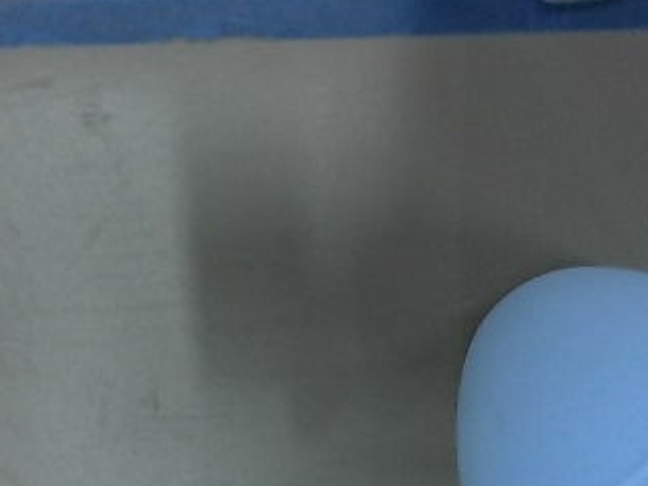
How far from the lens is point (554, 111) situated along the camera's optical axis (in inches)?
8.13

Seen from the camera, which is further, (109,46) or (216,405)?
(216,405)

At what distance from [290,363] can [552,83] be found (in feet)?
0.280

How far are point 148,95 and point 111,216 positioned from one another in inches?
1.07

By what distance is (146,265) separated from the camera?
8.28 inches

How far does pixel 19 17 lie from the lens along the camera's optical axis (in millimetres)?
196

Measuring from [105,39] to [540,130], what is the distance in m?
0.094

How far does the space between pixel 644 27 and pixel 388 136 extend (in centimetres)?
5.9

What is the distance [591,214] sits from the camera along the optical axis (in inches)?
8.37

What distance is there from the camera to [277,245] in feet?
0.691

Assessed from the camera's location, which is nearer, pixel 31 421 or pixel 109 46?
pixel 109 46

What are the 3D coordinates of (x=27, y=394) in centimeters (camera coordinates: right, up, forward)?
(-6.7, -3.4, 21.6)

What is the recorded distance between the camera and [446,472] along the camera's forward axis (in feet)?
0.745

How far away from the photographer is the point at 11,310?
211 millimetres

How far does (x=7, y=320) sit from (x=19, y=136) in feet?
0.135

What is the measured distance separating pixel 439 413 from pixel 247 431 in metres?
0.046

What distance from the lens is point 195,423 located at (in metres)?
0.220

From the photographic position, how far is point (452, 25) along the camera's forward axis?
0.658ft

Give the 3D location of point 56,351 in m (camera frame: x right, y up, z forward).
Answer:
(-0.060, -0.024, 0.214)

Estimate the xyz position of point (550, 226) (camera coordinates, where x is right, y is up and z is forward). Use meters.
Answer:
(0.051, 0.004, 0.213)
